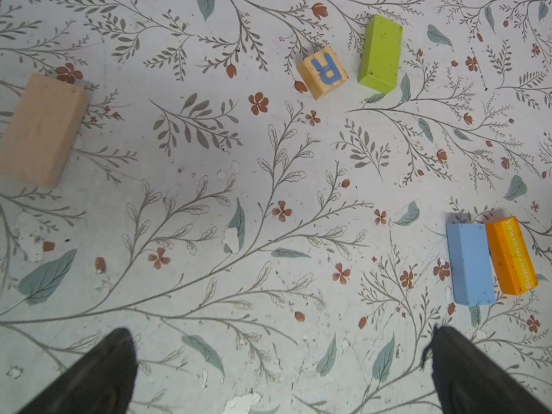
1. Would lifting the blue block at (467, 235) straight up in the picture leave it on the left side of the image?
No.
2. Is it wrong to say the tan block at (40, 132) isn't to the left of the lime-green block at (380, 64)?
Yes.
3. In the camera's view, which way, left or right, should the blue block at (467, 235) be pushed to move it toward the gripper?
Left.
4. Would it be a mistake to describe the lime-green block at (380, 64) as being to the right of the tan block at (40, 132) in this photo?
No.
